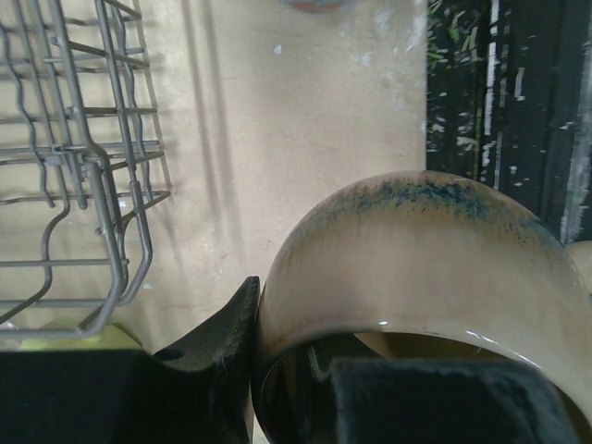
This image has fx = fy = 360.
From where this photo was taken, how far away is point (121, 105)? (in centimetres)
24.2 centimetres or so.
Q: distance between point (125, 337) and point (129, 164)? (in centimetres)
They're about 15.2 centimetres apart.
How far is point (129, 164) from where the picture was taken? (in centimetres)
24.9 centimetres or so.
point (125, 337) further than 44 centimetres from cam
no
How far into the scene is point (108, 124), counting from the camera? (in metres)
Somewhere near 0.258 metres.
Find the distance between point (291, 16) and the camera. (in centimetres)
Somewhere near 23.2 centimetres.
